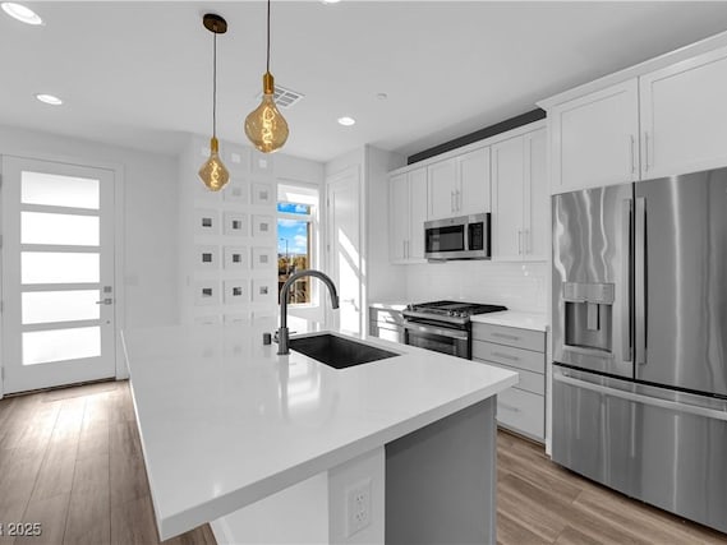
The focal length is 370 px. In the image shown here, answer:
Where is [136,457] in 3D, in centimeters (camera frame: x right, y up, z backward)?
(-156, -127, -260)

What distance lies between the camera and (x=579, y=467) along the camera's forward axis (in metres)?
2.19

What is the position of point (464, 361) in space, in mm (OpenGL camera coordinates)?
(404, -355, -1448)

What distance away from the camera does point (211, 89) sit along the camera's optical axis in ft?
9.37

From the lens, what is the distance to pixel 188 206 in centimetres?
397

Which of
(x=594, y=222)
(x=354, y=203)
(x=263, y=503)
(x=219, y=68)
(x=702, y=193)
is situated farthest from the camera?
(x=354, y=203)

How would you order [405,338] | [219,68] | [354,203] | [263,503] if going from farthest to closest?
[354,203], [405,338], [219,68], [263,503]

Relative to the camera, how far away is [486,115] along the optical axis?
3.23 m

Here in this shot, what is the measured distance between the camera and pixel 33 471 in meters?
2.42

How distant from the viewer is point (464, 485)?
132cm

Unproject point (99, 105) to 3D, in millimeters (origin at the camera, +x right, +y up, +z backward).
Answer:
(-2194, 1395, -3161)

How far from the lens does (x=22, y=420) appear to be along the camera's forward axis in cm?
323

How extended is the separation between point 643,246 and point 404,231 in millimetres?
2435

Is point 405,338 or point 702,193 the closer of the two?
point 702,193

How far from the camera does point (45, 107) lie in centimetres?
326

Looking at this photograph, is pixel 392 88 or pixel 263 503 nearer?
pixel 263 503

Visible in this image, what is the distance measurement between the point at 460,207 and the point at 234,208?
2.39 metres

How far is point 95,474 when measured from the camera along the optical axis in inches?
93.7

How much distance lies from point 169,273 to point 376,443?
4434 millimetres

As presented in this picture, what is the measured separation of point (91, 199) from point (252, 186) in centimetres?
173

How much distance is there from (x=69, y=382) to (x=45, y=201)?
1917 mm

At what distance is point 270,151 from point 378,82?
1.47 m

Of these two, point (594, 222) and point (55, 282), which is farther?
point (55, 282)
